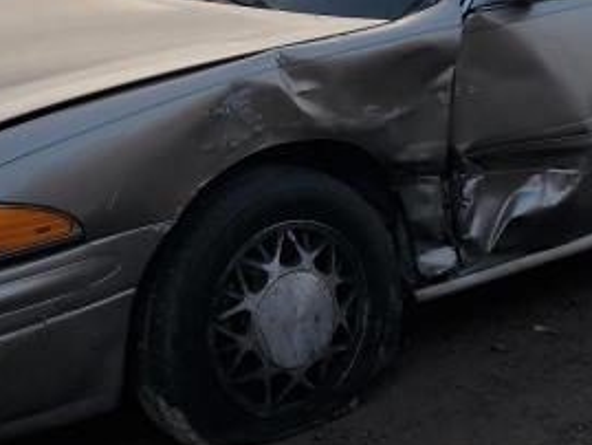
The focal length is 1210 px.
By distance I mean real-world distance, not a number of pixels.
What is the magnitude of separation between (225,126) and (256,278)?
388 millimetres

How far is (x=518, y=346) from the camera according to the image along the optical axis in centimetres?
362

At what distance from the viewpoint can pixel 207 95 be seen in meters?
2.75

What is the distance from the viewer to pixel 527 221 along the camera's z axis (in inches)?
136

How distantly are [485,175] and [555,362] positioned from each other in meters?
0.60

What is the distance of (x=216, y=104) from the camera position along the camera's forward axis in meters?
2.76

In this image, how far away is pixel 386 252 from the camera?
313 cm

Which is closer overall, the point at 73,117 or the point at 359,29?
the point at 73,117

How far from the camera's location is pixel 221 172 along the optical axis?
279 cm

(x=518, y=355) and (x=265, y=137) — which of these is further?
(x=518, y=355)

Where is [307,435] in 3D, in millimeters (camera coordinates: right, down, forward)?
(28, 529, 3090)

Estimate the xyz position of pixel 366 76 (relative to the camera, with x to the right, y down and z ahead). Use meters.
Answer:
(0.18, -0.37, 3.02)

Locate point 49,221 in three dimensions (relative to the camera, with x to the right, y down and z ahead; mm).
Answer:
(-515, -3, 2540)

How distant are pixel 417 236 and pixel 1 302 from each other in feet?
4.00

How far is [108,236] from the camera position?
2621 millimetres

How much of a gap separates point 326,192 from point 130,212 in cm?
55

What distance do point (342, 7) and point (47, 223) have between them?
115 cm

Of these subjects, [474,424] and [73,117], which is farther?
[474,424]

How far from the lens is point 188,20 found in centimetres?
327

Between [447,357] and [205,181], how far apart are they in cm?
114

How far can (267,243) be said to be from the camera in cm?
292
